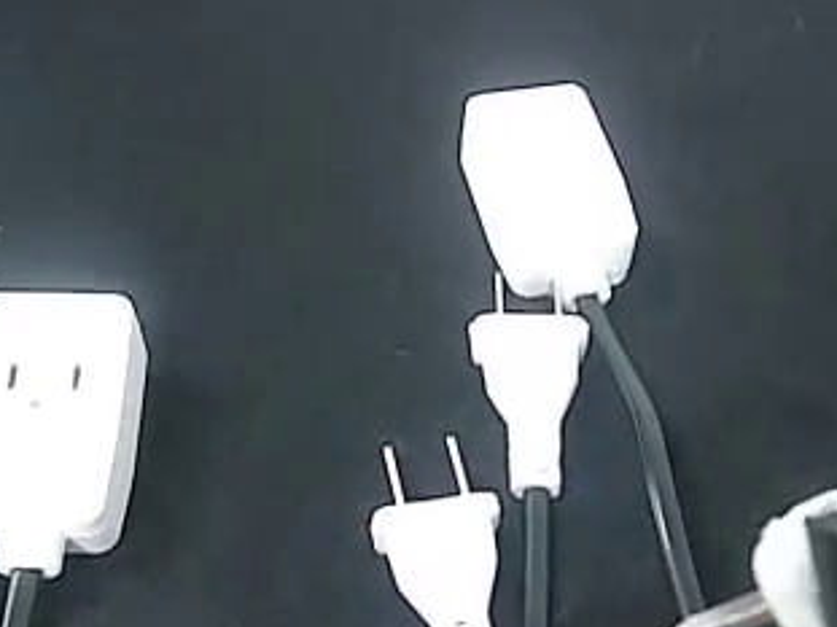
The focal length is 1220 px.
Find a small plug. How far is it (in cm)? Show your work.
Pixel: (440, 539)
Edge pixels: (392, 572), (494, 571)
Span in pixels = √((494 − 392)² + (572 − 571)²) = 102 px
Actual span ≈ 1.9 cm
Depth = focal length × actual span / span in pixels = 1220 × 1.9 / 102 = 22.7 cm
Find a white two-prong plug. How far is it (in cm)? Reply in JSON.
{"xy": [528, 356], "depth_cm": 25.7}
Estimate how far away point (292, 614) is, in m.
0.229
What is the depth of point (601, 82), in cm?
32.8
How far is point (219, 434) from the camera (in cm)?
25.3
